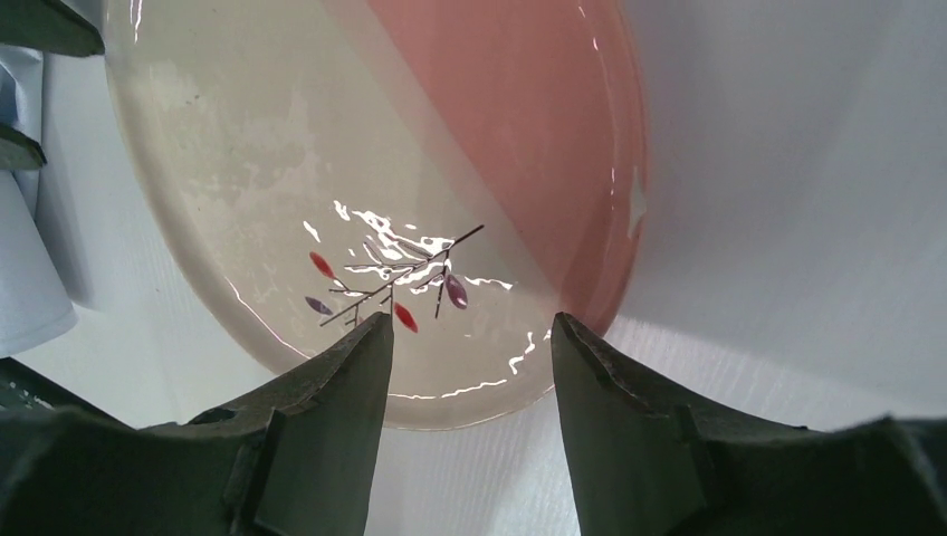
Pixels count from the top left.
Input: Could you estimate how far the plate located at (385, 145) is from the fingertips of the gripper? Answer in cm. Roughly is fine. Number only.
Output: 7
